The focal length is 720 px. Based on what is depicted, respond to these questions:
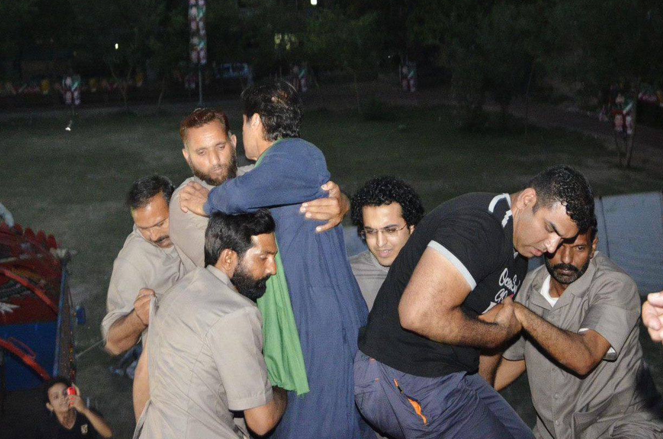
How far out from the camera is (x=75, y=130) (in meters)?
28.4

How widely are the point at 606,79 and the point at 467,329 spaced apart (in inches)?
668

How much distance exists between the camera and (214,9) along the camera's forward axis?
34.1 m

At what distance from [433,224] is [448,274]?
29 cm

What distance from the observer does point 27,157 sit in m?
22.3

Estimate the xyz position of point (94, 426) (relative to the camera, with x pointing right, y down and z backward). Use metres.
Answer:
(-1.80, 1.57, -5.45)

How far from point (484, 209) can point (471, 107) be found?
948 inches

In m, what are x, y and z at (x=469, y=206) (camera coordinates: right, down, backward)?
(0.58, -0.05, -3.00)

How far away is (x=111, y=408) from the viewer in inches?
275

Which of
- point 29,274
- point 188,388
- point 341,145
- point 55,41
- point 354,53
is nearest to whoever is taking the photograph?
point 188,388

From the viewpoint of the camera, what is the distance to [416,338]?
10.1 ft

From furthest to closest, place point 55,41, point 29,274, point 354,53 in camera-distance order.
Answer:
point 55,41, point 354,53, point 29,274

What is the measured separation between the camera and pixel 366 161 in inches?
819

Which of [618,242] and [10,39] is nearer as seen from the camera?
[618,242]

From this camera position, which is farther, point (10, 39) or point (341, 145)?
point (10, 39)

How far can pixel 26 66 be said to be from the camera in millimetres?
40537

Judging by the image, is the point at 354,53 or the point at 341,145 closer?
the point at 341,145

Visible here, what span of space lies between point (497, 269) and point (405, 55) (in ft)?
130

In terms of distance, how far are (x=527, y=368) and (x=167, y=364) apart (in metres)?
2.24

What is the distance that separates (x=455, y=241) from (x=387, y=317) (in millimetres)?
519

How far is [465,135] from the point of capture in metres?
25.6

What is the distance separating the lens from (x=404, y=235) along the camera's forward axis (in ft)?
14.5

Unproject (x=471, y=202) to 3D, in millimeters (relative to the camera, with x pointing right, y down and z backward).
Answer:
(587, -71, -3027)
